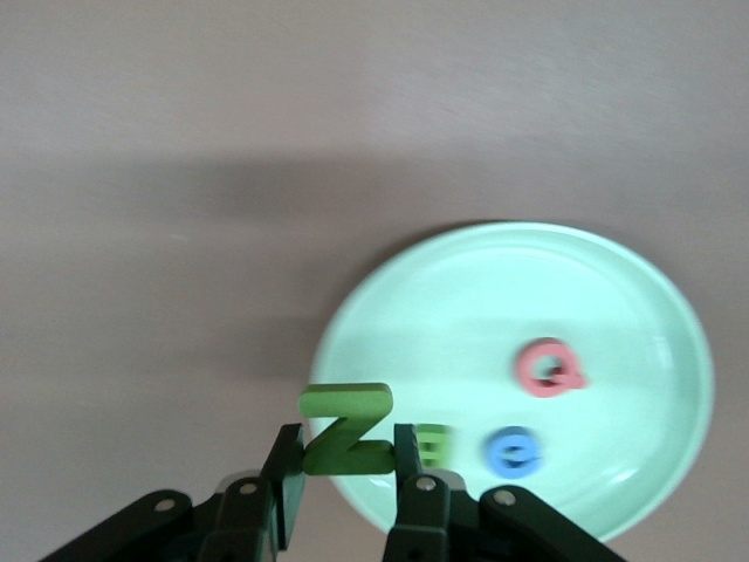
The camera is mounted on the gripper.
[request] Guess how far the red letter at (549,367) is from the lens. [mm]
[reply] 245
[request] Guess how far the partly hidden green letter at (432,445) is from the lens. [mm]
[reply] 261
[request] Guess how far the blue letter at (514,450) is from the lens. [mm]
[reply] 256
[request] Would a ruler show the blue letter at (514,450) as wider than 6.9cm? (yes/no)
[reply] No.
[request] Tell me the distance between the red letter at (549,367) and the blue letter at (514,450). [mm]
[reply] 53
